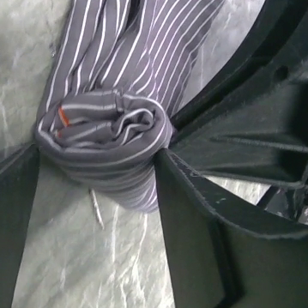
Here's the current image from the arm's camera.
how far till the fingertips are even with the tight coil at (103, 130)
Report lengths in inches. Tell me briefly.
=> 0.3in from the fingertips.
